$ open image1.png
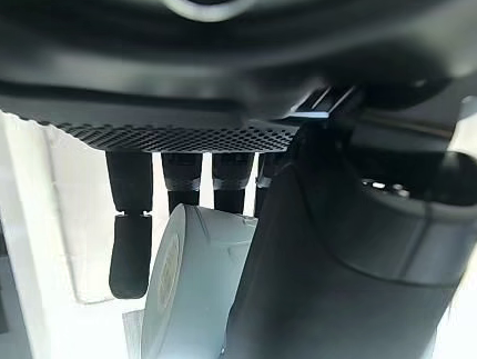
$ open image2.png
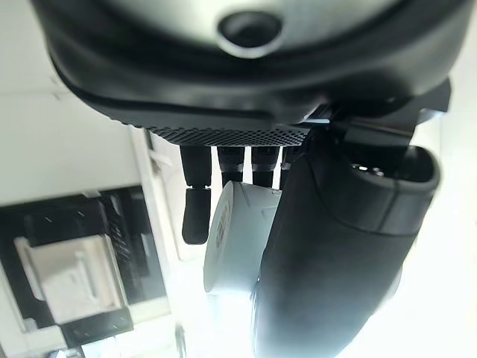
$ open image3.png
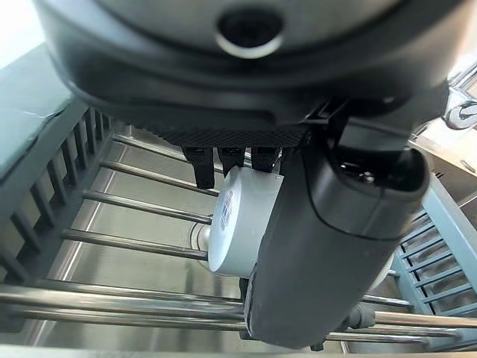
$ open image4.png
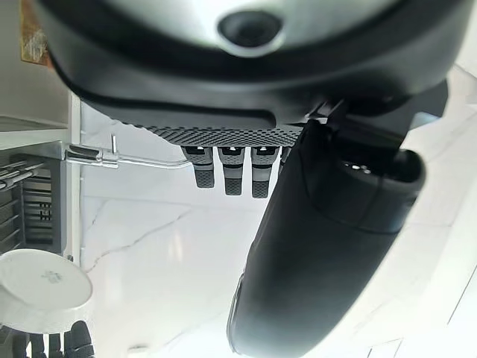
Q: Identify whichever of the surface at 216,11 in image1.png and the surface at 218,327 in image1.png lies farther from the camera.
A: Between the surface at 216,11 in image1.png and the surface at 218,327 in image1.png, the more distant from the lens is the surface at 218,327 in image1.png.
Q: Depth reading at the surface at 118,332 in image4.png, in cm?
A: The distance from the camera to the surface at 118,332 in image4.png is 73.4 centimetres.
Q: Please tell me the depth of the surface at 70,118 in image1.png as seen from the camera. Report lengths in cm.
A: The distance from the camera to the surface at 70,118 in image1.png is 6.3 centimetres.
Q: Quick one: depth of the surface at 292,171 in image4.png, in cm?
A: From where the picture was taken, the surface at 292,171 in image4.png is about 5.9 centimetres away.
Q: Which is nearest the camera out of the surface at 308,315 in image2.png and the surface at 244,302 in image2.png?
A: Of the surface at 244,302 in image2.png and the surface at 308,315 in image2.png, the one nearer the lens is the surface at 308,315 in image2.png.
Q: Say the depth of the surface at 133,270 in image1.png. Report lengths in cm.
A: The distance between the lens and the surface at 133,270 in image1.png is 14.3 centimetres.
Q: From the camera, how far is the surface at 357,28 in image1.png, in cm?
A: From where the picture was taken, the surface at 357,28 in image1.png is about 4.8 centimetres away.
